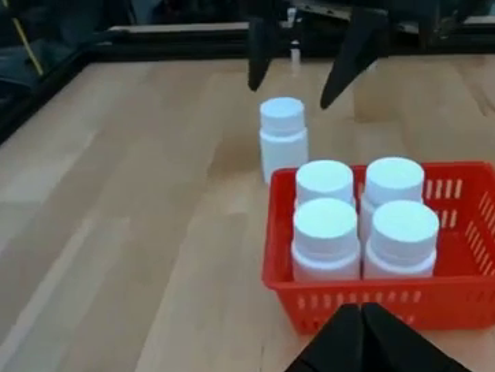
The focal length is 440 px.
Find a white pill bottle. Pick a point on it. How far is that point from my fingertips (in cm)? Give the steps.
Where the fingertips would meet: at (346, 323), depth: about 11.0 cm
White pill bottle: at (283, 138), depth: about 34.7 cm
Ahead = object depth - fingertip depth = 34.7 - 11.0 = 23.7 cm
Right of the fingertips: about -2.7 cm
Down from the fingertips: about -10.3 cm
Total distance = sqrt(ahead^2 + right^2 + down^2) = sqrt(23.7^2 + (-2.7)^2 + (-10.3)^2) = 26.0 cm
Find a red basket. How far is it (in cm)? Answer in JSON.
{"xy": [494, 261], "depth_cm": 27.8}
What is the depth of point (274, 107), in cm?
34.6
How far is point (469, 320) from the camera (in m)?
0.253
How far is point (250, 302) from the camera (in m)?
0.286
